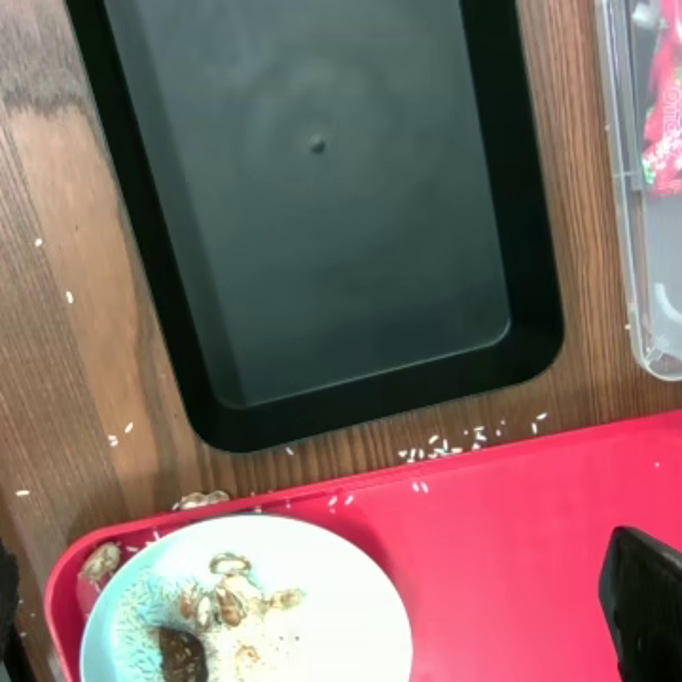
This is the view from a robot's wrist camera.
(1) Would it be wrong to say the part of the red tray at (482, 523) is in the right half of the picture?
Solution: no
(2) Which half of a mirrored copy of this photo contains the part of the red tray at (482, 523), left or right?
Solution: left
